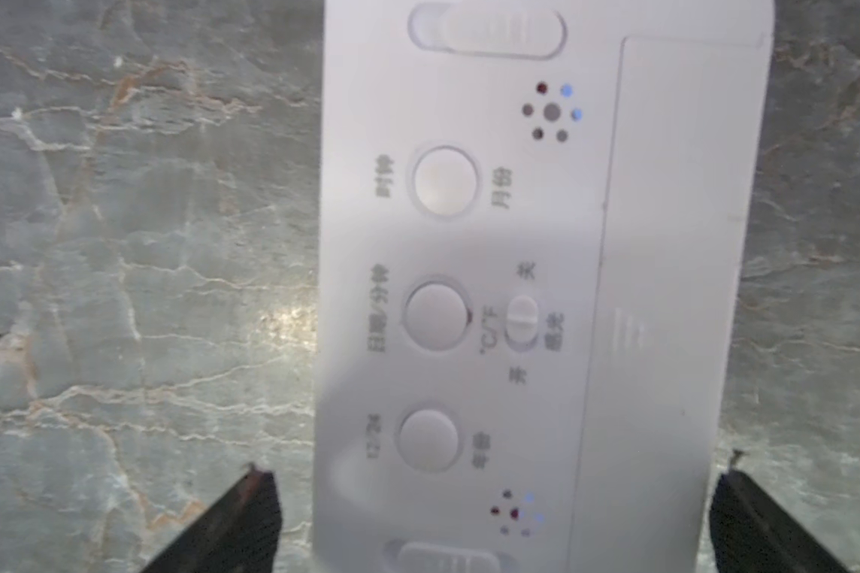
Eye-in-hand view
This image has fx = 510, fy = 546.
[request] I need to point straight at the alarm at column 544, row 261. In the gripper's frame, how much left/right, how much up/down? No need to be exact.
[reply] 1 centimetre right and 4 centimetres up
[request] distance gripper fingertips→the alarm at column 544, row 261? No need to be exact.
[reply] 4 centimetres
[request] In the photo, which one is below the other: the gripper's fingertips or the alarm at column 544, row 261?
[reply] the gripper's fingertips
